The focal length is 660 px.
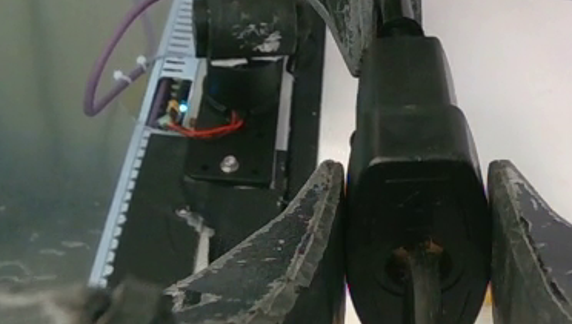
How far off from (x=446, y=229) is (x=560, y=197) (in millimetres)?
515

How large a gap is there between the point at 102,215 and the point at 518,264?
1.579 feet

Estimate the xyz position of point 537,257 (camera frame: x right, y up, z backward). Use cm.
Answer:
(3.4, -1.3, -8.7)

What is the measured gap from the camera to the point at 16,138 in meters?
0.586

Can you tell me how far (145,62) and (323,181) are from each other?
0.545 m

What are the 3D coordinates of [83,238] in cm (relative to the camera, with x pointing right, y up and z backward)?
(-14.3, -5.4, -53.0)

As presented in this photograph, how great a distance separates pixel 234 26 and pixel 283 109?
0.436 ft

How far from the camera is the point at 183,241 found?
0.531 metres

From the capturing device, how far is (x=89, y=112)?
1.994ft

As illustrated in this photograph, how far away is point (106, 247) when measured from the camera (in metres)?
0.526

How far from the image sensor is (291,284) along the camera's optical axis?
0.283ft

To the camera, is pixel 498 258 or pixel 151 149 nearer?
pixel 498 258

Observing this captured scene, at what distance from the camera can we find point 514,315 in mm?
100

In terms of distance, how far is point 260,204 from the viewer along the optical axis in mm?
556

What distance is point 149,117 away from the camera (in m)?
0.609

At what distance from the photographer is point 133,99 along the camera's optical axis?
62.3 centimetres

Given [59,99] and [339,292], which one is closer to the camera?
[339,292]

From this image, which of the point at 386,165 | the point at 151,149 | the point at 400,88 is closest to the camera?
the point at 386,165

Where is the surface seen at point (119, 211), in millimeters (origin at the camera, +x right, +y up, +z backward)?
(-123, -36, -547)

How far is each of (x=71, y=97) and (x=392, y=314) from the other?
1.761ft

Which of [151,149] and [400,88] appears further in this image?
[151,149]

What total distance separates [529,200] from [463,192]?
12 millimetres

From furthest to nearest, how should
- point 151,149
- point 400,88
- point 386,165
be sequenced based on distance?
point 151,149, point 400,88, point 386,165
